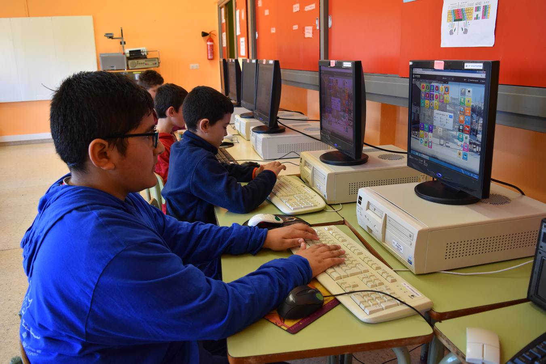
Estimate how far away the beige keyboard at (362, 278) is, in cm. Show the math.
Edge pixels: (315, 227), (424, 312)
Actual size ≈ 34.2 cm
Apparent size = √((424 − 315)² + (312 − 227)²) = 138 px
Focal length ≈ 440 px
Depth = focal length × actual size ÷ apparent size = 440 × 34.2 ÷ 138 = 109.0 cm
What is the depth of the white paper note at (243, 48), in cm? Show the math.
Edge pixels: (242, 37), (242, 56)
Actual size ≈ 24.3 cm
Apparent size = 56 − 37 = 19 px
Depth = focal length × actual size ÷ apparent size = 440 × 24.3 ÷ 19 = 562.7 cm
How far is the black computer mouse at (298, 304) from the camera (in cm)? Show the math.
Edge pixels: (279, 316), (319, 291)
Actual size ≈ 10.8 cm
Apparent size = √((319 − 279)² + (316 − 291)²) = 47 px
Depth = focal length × actual size ÷ apparent size = 440 × 10.8 ÷ 47 = 101.1 cm
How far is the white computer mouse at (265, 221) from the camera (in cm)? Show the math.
Edge pixels: (247, 221), (283, 221)
Actual size ≈ 12.1 cm
Apparent size = 283 − 247 = 36 px
Depth = focal length × actual size ÷ apparent size = 440 × 12.1 ÷ 36 = 147.9 cm
